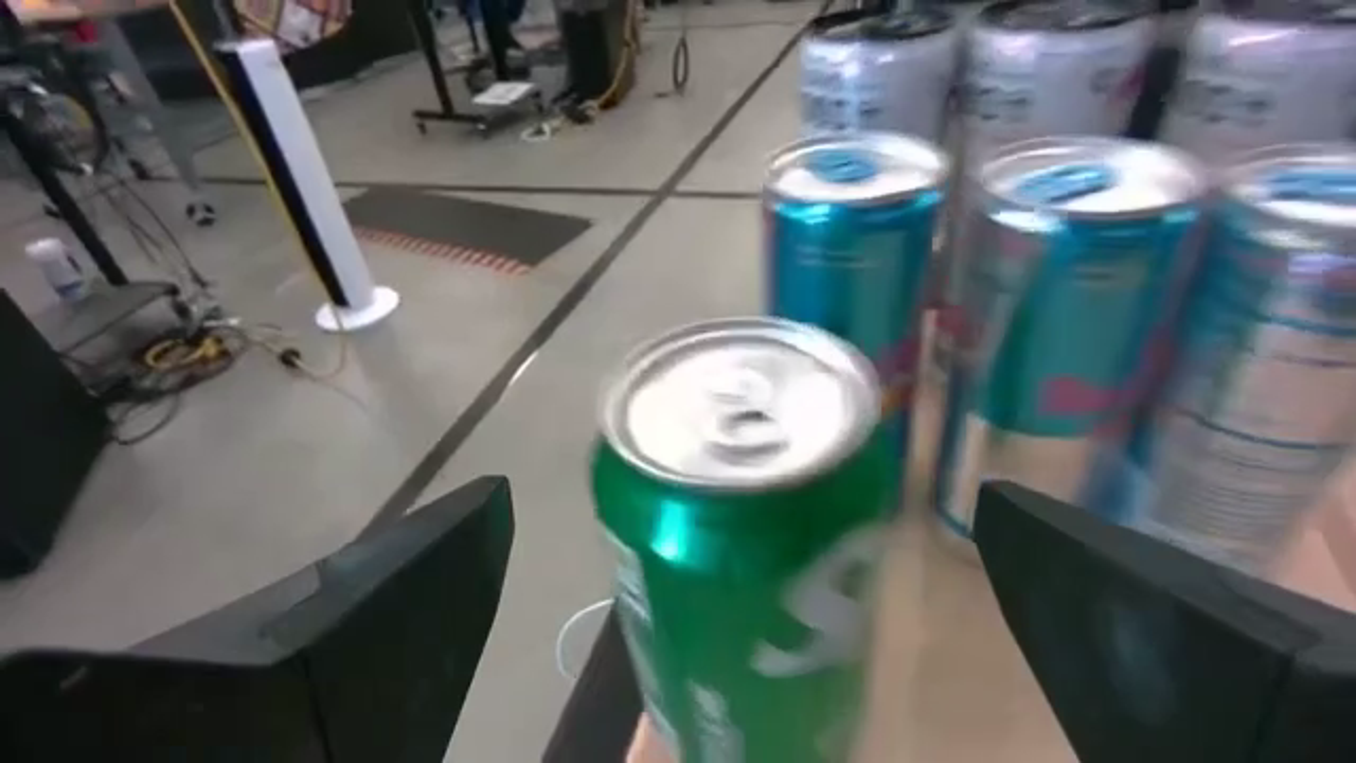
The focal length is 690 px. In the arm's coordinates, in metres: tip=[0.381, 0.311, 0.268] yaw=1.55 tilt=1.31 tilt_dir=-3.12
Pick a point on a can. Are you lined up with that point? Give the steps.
Can: at (746, 528)
Where the gripper would land if it went straight down: (761, 610)
Offset right in the picture: about -0.001 m
Offset up in the picture: about 0.007 m
Picture right, in the arm's axes = (cos(yaw), sin(yaw)) = (cos(1.55), sin(1.55)) = (0.021, 1.000)
Picture up, in the arm's axes = (-sin(yaw), cos(yaw)) = (-1.000, 0.021)
Move = offset right * picture right + offset up * picture up = -0.001 * (0.021, 1.000) + 0.007 * (-1.000, 0.021) = (-0.007, -0.001) m
Goal = tip + move = (0.381, 0.311) + (-0.007, -0.001) = (0.374, 0.310) m
Length of the move = sqrt((-0.007)^2 + (-0.001)^2) = 0.007 m
Lined up (within 0.02 m)? 0.007 < 0.02, so yes
